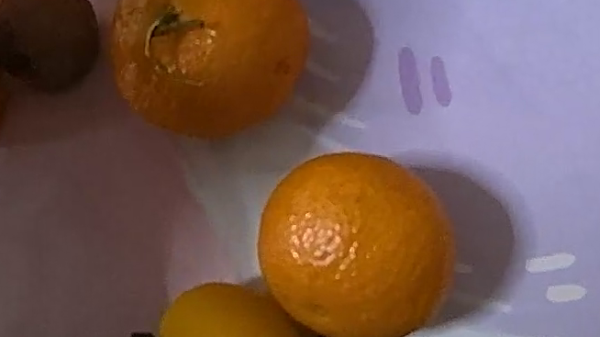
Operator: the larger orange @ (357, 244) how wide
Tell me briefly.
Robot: Maybe 38 mm.
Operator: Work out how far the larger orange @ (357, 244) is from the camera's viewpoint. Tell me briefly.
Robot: That's 96 mm.
